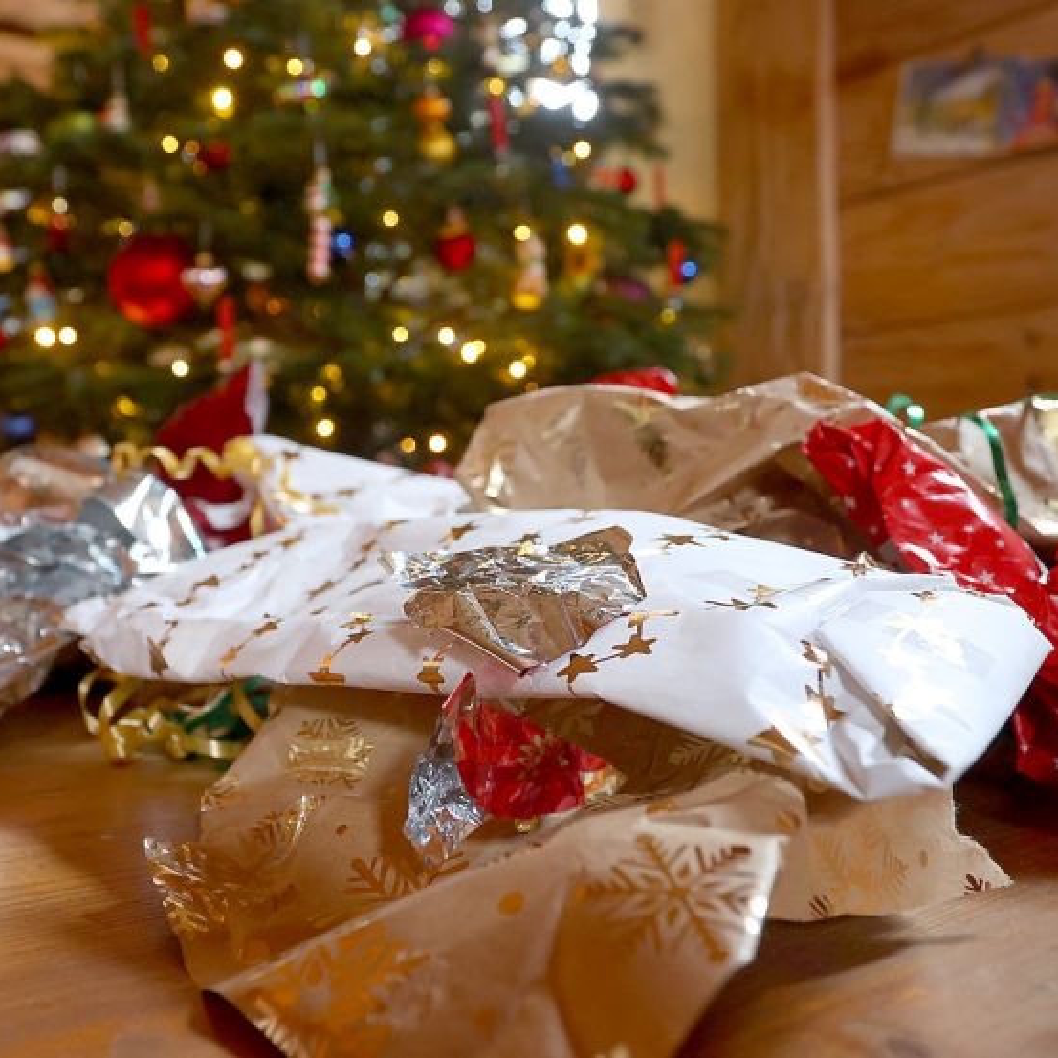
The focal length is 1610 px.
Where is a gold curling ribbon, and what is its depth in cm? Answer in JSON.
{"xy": [161, 718], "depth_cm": 90.9}
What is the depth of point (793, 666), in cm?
58.0
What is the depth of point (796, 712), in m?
0.566
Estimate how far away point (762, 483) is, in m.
0.838
